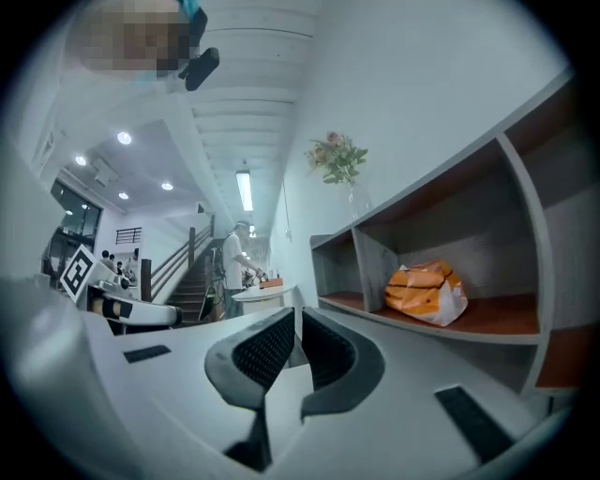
Input: If I'm looking through this camera, how far away is point x=420, y=159?
Output: 253mm
Input: Camera distance of point x=317, y=320?
Output: 85mm
Input: Tell me the distance from the camera to point x=213, y=181.
Output: 2290mm
Input: What's the depth to point x=183, y=233?
Output: 3781mm
Input: Between point x=183, y=233 and point x=420, y=159, how far is it?
Output: 5335mm
